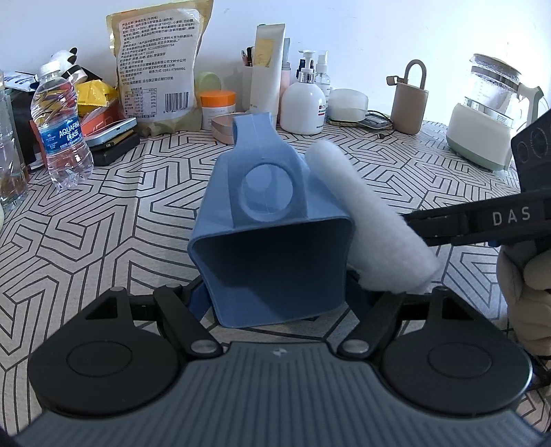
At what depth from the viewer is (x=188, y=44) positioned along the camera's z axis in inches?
12.03

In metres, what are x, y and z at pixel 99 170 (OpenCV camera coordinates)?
(-0.231, -0.059, 0.272)

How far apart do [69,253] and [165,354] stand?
0.181m

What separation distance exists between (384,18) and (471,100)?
30.7 cm

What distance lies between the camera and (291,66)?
1.346 ft

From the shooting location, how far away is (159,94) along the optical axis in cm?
33.1

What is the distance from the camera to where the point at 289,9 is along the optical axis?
0.414m

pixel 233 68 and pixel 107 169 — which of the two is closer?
pixel 107 169

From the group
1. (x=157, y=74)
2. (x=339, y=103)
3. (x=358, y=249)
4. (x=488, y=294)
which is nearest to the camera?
(x=358, y=249)

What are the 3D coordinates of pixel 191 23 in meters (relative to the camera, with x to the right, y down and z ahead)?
(-0.130, -0.289, 0.292)

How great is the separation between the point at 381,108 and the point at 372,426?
705mm

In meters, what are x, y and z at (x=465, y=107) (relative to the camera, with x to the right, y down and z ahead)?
(0.377, -0.217, 0.383)

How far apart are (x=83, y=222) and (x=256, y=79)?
1.039 feet

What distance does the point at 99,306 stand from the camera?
7.1cm

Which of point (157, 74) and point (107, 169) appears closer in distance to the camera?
point (107, 169)

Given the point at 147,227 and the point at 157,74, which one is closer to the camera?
the point at 147,227

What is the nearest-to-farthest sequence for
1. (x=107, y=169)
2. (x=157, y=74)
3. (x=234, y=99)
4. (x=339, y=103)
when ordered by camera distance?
(x=107, y=169), (x=157, y=74), (x=234, y=99), (x=339, y=103)

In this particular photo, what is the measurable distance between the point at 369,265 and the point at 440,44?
2.618 ft

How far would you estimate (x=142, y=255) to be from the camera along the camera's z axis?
0.171 m

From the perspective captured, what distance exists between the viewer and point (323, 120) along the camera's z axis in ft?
1.321

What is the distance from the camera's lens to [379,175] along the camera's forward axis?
12.16 inches

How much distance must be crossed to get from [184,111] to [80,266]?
11.48 inches

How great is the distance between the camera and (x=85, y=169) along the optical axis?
0.249 m
